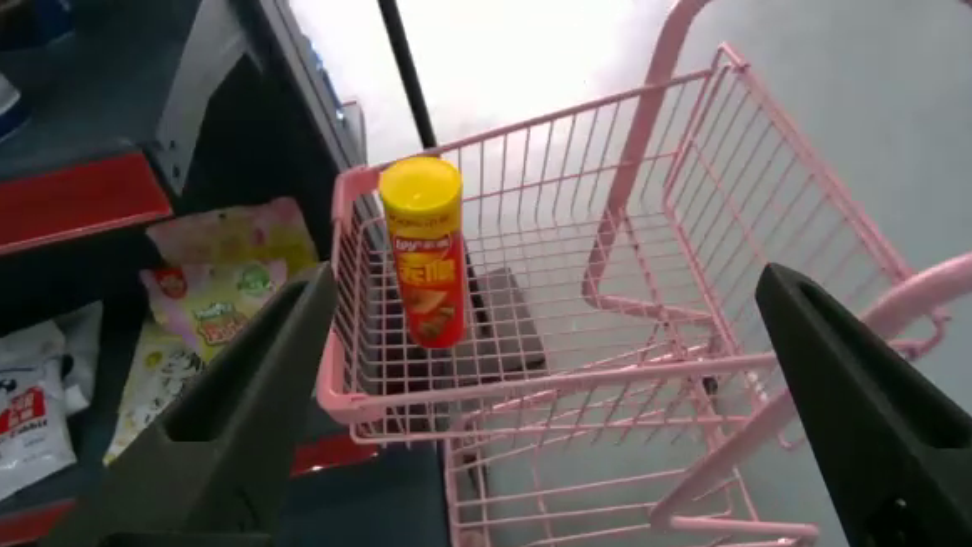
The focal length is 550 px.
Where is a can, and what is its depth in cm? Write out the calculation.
Position in the image: (420, 186)
Edge pixels: (393, 254), (464, 250)
Apparent span = √((464 - 393)² + (254 - 250)²) = 71 px
Actual span ≈ 6.3 cm
Distance = focal length × actual span / apparent span = 550 × 6.3 / 71 = 48.8 cm
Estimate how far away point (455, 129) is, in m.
1.957
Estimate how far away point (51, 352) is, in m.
0.736
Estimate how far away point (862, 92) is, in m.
1.838
